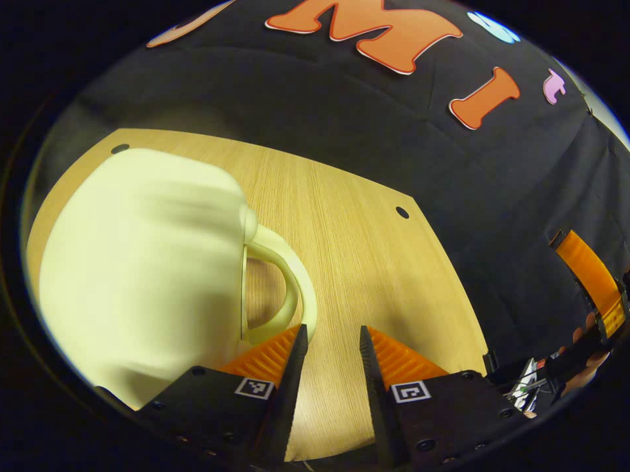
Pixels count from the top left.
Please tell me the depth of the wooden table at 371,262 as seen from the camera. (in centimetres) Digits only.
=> 47.8
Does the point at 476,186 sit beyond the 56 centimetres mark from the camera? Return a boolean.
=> true
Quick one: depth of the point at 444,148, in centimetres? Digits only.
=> 54.3
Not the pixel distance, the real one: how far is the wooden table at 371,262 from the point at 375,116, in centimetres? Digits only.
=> 43.6
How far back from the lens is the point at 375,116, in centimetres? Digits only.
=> 45.8
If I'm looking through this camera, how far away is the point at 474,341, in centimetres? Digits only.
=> 40.7
